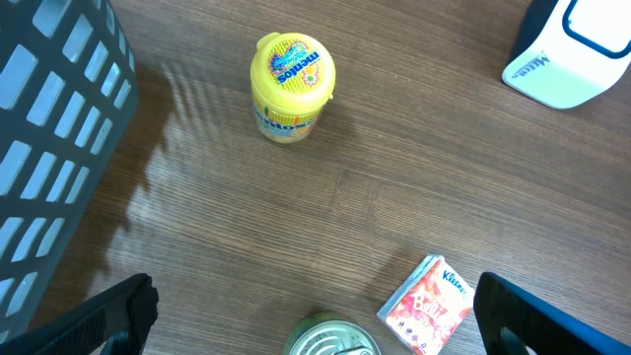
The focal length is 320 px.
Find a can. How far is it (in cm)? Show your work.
Location: (292, 69)
Opposite edges: (251, 87), (333, 87)
Size in the image = 333 - 251 = 82 px
Actual size ≈ 5.4 cm
Depth = focal length × actual size / size in the image = 320 × 5.4 / 82 = 21.1 cm
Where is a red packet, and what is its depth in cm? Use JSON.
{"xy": [424, 312], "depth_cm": 25.5}
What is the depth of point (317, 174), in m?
0.293
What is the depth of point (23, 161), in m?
0.152
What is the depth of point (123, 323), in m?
0.081
